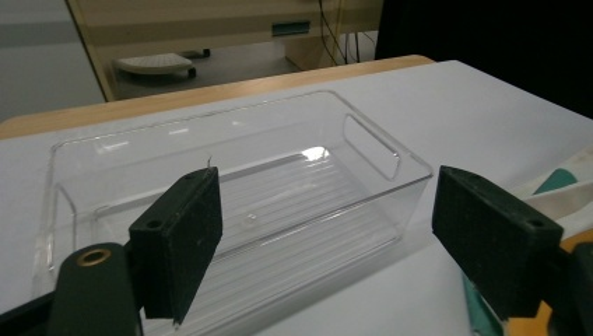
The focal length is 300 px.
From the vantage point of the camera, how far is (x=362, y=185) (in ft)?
1.083

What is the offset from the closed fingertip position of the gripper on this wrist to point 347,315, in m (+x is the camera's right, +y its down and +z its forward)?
(0.028, 0.101, 0.109)

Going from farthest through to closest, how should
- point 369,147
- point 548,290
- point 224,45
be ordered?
point 224,45 → point 369,147 → point 548,290

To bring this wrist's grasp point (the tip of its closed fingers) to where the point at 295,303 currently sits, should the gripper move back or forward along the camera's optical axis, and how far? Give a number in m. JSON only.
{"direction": "forward", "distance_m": 0.114}

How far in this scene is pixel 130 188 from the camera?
11.69 inches

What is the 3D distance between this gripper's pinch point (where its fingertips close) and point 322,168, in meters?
0.235

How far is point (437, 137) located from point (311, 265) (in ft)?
0.879

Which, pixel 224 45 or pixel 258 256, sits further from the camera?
pixel 224 45

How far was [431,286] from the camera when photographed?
24.5 centimetres

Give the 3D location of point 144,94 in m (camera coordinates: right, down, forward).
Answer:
(-0.807, -0.391, 1.605)

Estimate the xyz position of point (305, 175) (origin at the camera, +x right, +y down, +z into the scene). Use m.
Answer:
(0.010, 0.008, 0.338)

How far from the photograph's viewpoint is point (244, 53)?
6.942ft

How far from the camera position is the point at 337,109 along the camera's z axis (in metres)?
0.322

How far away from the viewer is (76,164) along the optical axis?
0.802 ft

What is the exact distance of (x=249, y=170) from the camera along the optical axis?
1.112ft

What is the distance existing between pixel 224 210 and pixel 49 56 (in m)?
1.212

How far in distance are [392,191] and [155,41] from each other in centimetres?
134.5

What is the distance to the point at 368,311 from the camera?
0.226 m

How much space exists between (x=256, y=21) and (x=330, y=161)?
1.268 metres

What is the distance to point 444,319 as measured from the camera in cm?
22.5

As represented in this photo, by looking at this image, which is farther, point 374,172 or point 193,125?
point 374,172

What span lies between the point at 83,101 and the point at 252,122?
1.238m

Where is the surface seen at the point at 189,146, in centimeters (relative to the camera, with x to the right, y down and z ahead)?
(-10.5, -2.2, 29.8)

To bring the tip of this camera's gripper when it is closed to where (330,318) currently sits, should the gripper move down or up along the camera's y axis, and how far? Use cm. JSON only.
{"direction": "down", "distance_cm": 10.2}

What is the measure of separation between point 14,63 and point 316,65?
1355 mm

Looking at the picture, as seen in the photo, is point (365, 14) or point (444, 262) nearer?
point (444, 262)

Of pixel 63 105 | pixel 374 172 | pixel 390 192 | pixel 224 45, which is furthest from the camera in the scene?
pixel 224 45
